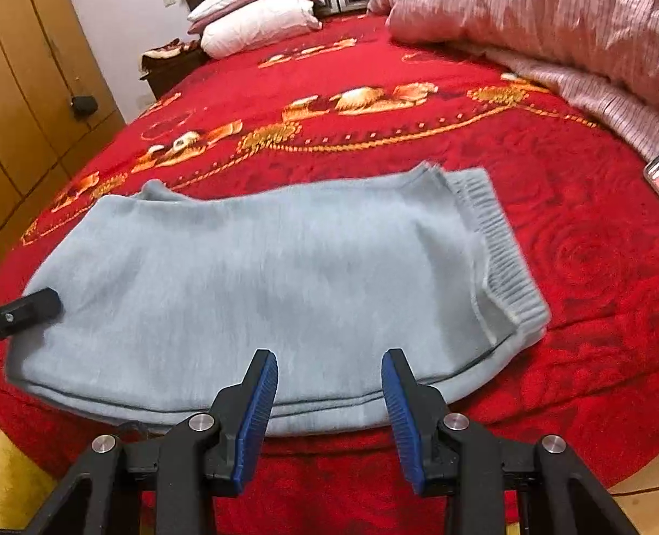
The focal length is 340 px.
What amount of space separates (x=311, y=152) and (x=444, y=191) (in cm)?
17.0

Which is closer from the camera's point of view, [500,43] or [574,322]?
[574,322]

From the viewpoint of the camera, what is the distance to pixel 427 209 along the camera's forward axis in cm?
19.3

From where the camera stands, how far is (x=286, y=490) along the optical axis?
0.133m

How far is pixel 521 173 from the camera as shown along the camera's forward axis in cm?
22.9

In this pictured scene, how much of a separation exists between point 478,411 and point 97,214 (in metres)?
0.306

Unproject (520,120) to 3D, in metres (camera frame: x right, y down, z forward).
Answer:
(0.198, -0.154, 0.286)

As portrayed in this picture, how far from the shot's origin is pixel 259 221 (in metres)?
0.223

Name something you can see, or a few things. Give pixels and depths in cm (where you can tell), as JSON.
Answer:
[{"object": "yellow rug", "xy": [19, 479]}, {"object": "red bed", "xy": [575, 260], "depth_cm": 16.6}, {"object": "heaped pink duvet", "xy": [603, 14]}]

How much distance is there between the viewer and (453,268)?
158mm

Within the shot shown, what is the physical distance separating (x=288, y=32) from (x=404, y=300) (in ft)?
4.861

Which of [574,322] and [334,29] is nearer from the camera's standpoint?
[574,322]

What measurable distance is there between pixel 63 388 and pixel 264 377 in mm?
150

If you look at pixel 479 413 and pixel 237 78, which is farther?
pixel 237 78

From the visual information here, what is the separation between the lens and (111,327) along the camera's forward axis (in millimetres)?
181

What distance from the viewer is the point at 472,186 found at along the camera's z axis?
0.185m

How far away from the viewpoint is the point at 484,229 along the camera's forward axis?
16.6 cm

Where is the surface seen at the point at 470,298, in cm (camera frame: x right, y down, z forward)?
(6.3, 1.3, 14.0)
